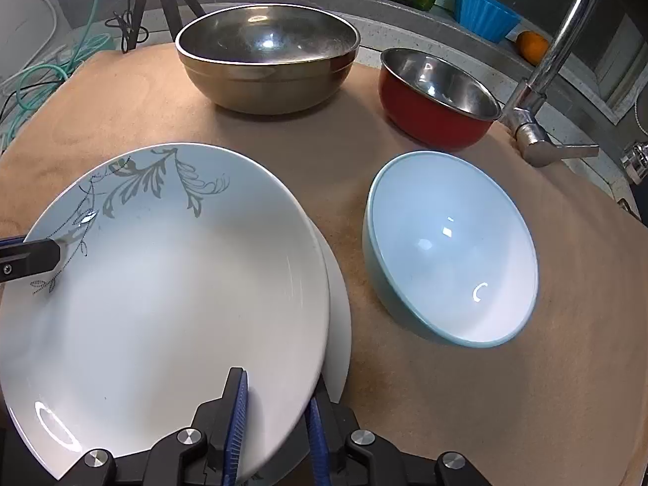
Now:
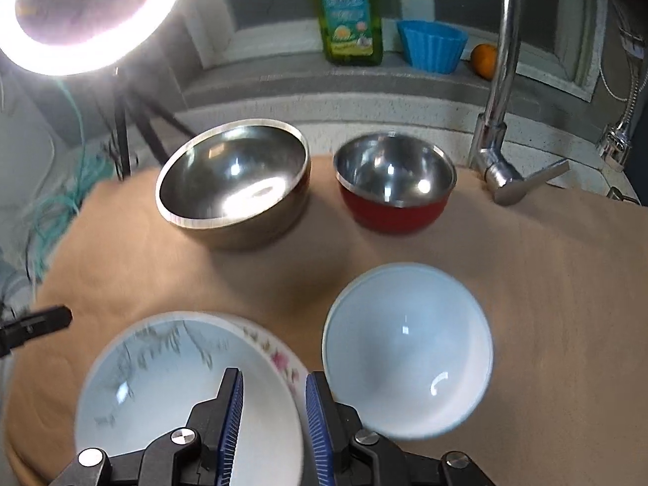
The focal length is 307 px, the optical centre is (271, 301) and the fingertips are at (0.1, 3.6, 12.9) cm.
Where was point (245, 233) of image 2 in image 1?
[269, 86]
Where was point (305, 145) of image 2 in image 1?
[356, 32]
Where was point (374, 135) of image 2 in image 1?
[422, 53]
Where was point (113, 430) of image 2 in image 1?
[50, 298]
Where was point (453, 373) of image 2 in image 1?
[496, 287]
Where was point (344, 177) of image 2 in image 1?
[391, 69]
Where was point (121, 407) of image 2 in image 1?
[67, 264]
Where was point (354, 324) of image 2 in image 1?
[400, 199]
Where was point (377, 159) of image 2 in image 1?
[422, 73]
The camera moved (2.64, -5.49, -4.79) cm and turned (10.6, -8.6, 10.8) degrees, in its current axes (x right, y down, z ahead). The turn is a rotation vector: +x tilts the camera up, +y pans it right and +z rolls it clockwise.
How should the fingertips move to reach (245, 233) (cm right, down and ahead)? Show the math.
In image 1: (269, 86)
Lens distortion: too large to triangulate
Estimated depth ≈ 23.8 cm
Right of the camera = (x − centre x) × depth ÷ focal length = (245 − 271) × 23.8 ÷ 307 = -2.0 cm
Down from the camera = (y − centre y) × depth ÷ focal length = (233 − 301) × 23.8 ÷ 307 = -5.3 cm
From the fingertips = (right, down, depth) − fingertips = (-2.0, -5.3, 23.8) − (0.1, 3.6, 12.9) = (-2.1, -8.9, 10.9) cm
If I closed now, would that point be between the fingertips? no
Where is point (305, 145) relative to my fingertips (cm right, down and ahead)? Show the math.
In image 1: (356, 32)
Lens distortion: too large to triangulate
Estimated depth ≈ 24.0 cm
Right of the camera ≈ 2.9 cm
Down from the camera ≈ -13.5 cm
From the fingertips = (right, down, depth) − fingertips = (2.9, -13.5, 24.0) − (0.1, 3.6, 12.9) = (2.8, -17.1, 11.1) cm
If I closed now, would that point be between the fingertips? no
